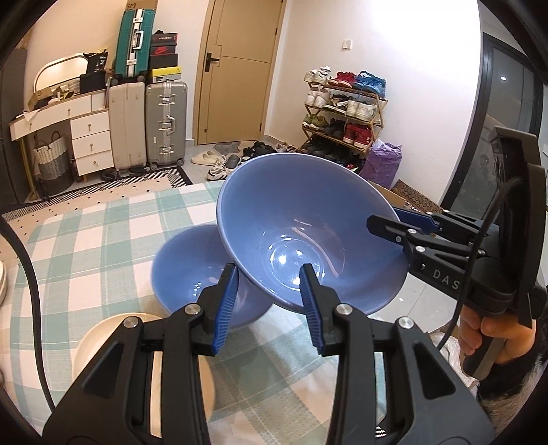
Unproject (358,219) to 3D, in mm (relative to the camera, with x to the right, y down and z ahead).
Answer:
(113, 4, 247)

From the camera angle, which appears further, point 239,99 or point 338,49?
point 239,99

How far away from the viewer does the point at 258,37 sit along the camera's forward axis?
2335 mm

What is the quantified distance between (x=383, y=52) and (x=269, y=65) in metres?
1.845

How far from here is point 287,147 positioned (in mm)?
2891

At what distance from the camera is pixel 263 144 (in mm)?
2890

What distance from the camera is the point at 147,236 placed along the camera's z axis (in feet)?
1.698

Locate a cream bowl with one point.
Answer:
(102, 335)

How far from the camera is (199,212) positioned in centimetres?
65.6

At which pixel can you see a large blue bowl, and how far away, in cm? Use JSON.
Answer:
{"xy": [301, 236], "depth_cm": 25.6}

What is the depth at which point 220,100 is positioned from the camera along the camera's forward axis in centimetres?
270.9

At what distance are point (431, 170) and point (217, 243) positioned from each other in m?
2.215

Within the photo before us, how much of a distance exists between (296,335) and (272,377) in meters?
0.105

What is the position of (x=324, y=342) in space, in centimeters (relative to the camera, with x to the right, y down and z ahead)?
(2.5, 5.6, 7.9)

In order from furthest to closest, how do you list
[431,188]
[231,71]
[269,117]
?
[269,117]
[231,71]
[431,188]

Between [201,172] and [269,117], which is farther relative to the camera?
[269,117]

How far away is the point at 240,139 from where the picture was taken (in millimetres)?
3311

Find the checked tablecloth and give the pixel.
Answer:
(85, 239)

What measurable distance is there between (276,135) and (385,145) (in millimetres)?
1978

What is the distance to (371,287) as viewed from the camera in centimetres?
19.1
